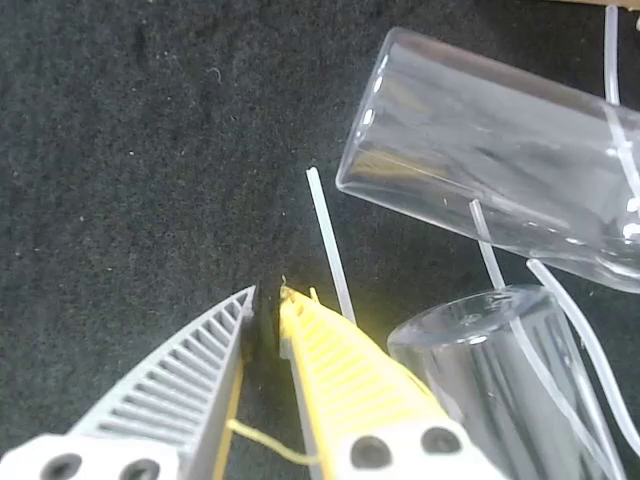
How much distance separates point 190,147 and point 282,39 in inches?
1.73

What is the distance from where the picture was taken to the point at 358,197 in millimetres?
138

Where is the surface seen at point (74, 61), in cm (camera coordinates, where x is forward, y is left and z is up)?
(14.1, 7.2, 5.3)

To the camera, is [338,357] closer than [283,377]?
Yes

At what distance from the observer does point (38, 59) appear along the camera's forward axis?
0.463 ft

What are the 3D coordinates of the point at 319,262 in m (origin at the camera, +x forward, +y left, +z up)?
(0.137, -0.003, -0.009)

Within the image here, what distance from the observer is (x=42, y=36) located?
0.142 meters

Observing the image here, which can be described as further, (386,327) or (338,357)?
(386,327)

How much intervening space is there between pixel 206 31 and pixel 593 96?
0.117 metres

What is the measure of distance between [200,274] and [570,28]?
13.7 cm

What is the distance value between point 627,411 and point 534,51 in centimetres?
11.1

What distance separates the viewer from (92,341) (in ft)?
0.442

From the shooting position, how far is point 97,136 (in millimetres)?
139

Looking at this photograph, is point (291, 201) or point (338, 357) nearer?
point (338, 357)

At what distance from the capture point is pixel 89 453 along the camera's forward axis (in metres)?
0.070

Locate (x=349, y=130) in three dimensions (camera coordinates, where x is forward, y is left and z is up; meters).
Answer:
(0.140, -0.013, 0.032)

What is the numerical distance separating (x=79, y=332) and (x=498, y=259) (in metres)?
0.126

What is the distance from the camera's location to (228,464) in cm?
13.3

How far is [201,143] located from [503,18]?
101mm

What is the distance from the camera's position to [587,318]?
0.438 feet

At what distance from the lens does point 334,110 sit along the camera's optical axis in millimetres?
140
